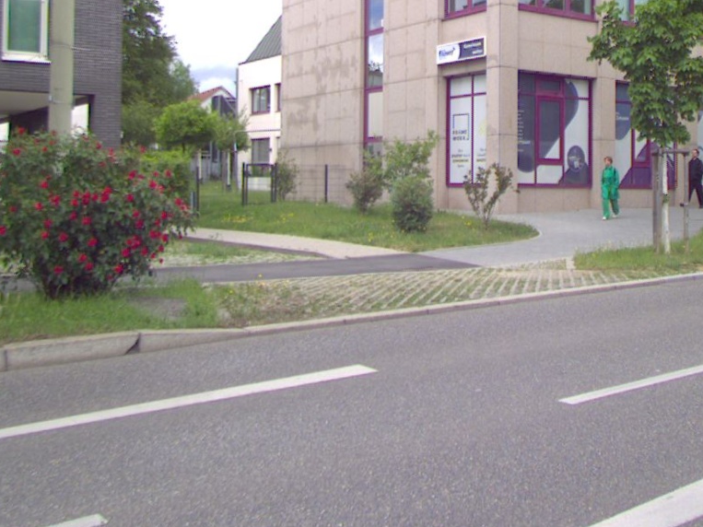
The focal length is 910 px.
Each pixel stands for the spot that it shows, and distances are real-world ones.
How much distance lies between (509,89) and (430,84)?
3108 mm

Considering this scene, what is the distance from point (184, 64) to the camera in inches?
2917

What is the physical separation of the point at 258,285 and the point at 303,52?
2220 centimetres

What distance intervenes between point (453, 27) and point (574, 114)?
13.4 feet

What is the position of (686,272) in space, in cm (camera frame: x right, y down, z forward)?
(437, 11, 1176)

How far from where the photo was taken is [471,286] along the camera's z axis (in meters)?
10.8

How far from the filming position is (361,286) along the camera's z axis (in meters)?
11.0

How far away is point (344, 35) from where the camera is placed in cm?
2927

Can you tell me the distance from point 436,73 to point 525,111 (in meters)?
2.88

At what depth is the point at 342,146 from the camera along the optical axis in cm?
2957

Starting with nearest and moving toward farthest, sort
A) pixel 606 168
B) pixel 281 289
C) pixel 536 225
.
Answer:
pixel 281 289 → pixel 536 225 → pixel 606 168

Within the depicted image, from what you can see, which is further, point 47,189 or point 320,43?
point 320,43

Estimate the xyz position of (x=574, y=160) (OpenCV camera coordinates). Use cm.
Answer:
(620, -273, 2495)

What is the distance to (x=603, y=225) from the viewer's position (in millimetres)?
20057

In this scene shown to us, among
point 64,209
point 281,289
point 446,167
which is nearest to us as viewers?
point 64,209

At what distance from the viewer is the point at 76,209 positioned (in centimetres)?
828

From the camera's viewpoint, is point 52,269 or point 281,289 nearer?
point 52,269

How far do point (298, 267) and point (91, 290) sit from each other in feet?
15.6

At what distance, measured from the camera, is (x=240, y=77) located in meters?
61.4

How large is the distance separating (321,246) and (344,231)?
2352mm

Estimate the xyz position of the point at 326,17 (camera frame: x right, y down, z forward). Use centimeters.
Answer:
(-82, -792, 3019)

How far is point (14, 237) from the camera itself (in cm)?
843

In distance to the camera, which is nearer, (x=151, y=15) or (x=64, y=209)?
(x=64, y=209)
